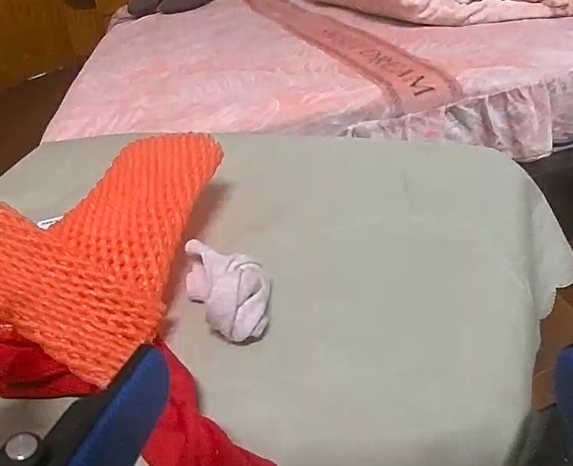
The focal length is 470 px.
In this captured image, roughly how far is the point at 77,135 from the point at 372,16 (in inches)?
31.49

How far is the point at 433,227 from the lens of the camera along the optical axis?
0.32 metres

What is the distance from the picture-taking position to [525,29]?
3.064 feet

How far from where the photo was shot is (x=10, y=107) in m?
2.79

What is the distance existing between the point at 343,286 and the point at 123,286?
131 millimetres

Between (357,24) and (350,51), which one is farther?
(357,24)

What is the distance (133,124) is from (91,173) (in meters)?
0.28

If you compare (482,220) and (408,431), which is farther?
(482,220)

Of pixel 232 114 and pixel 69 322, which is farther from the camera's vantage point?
pixel 232 114

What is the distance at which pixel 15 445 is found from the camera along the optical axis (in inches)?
2.76

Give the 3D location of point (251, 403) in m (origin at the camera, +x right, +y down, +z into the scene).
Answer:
(-0.020, 0.085, 0.226)

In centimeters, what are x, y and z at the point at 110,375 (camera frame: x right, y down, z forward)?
(-8.9, 7.0, 21.5)

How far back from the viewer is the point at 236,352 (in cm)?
25.4

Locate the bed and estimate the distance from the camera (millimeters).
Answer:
[400,63], 799 millimeters

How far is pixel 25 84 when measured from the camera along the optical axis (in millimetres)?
3191

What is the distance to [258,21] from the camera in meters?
1.23

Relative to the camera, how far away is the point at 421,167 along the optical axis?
376 mm

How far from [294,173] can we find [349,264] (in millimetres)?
124
